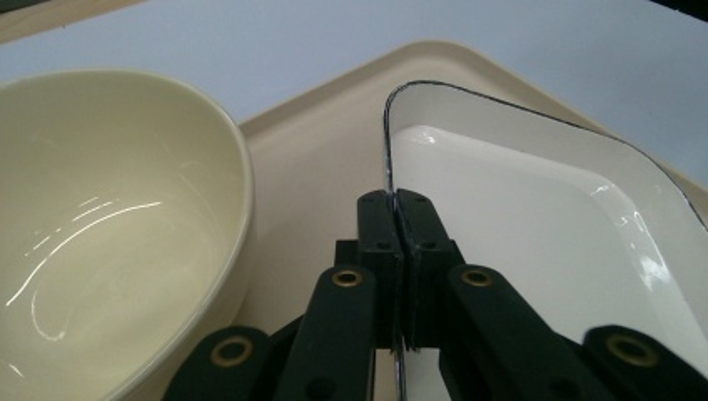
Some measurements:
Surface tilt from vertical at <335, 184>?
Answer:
Roughly 90°.
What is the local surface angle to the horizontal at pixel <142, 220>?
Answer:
Roughly 1°.
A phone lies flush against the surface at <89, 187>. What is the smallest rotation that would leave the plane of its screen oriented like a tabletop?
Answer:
Roughly 85°.
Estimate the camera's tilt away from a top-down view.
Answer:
Roughly 35°.
